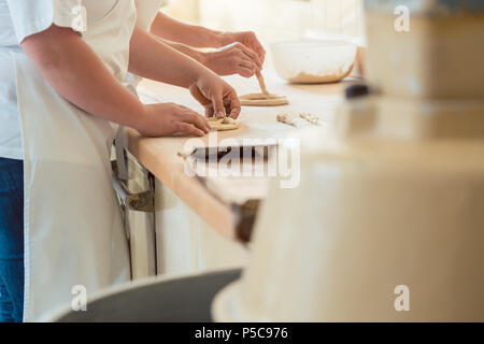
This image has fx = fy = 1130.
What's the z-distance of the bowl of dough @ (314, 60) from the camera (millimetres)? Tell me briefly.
The bowl of dough @ (314, 60) is at a depth of 4026 mm.

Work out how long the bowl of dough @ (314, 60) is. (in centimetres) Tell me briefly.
The real-world length of the bowl of dough @ (314, 60) comes to approximately 29.0 cm.

